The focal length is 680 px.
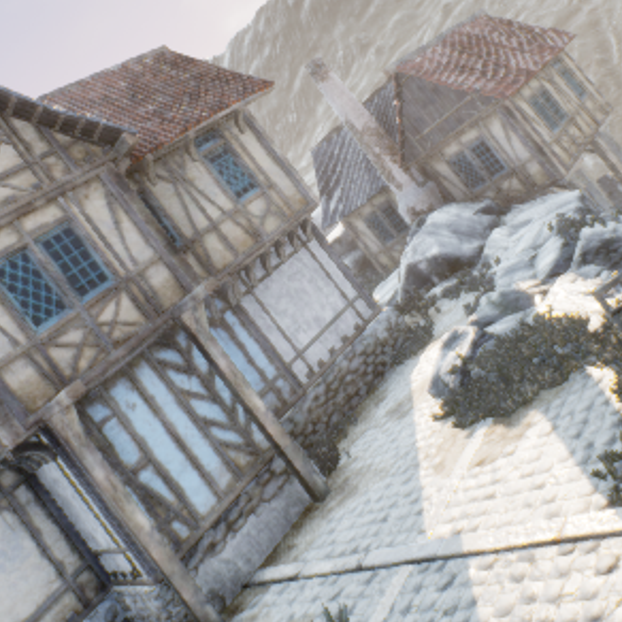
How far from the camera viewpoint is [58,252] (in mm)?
11445

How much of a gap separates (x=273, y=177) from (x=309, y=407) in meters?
5.18

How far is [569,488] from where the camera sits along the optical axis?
7.69 metres

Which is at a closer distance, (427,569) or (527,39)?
(427,569)

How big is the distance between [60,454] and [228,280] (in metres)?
4.97

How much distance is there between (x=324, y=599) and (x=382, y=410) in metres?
5.12

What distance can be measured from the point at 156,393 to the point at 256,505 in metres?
2.51

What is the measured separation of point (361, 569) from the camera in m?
9.45

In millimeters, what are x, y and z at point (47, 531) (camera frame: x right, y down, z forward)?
(-4473, 3562, 12591)

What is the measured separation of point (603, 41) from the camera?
50.2 m

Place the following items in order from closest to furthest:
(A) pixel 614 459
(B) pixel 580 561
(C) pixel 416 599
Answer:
1. (B) pixel 580 561
2. (A) pixel 614 459
3. (C) pixel 416 599

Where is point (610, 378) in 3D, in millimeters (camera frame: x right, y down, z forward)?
(3749, 743, 8918)

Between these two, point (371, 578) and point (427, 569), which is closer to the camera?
point (427, 569)

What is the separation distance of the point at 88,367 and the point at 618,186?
20.5m

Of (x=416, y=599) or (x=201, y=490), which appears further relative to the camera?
(x=201, y=490)

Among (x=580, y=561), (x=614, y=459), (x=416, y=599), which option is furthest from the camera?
(x=416, y=599)

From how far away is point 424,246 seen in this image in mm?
19382

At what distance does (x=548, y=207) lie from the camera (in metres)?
17.2

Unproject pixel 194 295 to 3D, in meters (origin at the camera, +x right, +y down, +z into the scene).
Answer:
(-1.89, -0.35, 11.25)

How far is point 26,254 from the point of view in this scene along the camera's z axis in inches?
440

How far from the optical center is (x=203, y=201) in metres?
14.5

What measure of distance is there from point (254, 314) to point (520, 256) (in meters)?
6.01

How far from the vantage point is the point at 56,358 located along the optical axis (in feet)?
36.1
